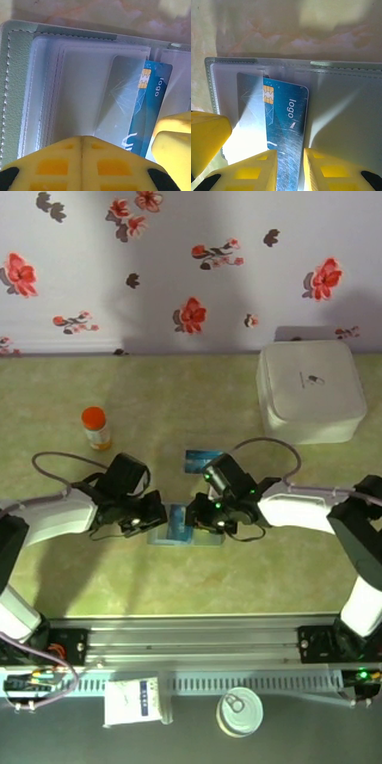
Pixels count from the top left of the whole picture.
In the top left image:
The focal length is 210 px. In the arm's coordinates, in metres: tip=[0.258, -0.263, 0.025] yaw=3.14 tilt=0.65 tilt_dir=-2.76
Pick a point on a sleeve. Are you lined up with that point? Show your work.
Sleeve: at (121, 96)
Going straight down, the gripper lands at: (77, 129)
Error right in the image ~ 0.028 m
Error up in the image ~ 0.011 m
Image right, in the arm's axes = (cos(yaw), sin(yaw)) = (cos(3.14), sin(3.14)) = (-1.000, 0.002)
Image up, in the arm's axes = (-sin(yaw), cos(yaw)) = (-0.002, -1.000)
Move = error right * image right + error up * image up = 0.028 * (-1.000, 0.002) + 0.011 * (-0.002, -1.000) = (-0.028, -0.011) m
New position = tip + move = (0.258, -0.263) + (-0.028, -0.011) = (0.230, -0.274) m
Distance to move = sqrt((-0.028)**2 + (-0.011)**2) = 0.030 m
Lined up (within 0.02 m)? 0.030 >= 0.02, so no
